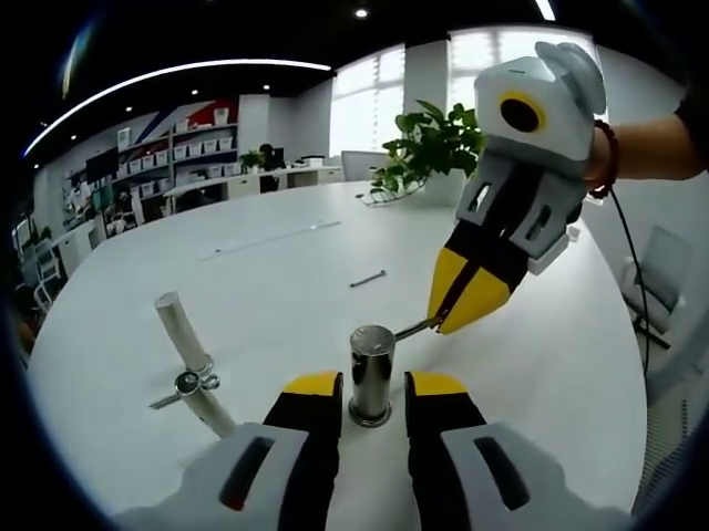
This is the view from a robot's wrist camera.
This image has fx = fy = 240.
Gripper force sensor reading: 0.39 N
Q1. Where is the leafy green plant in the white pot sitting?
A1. The plant is on the far side of the big white table.

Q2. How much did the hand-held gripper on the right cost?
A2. I can't tell its price from a photo.

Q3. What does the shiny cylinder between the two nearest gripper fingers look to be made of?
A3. Polished metal

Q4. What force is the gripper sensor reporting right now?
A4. 0.39 N

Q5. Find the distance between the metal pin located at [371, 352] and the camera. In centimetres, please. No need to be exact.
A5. 9

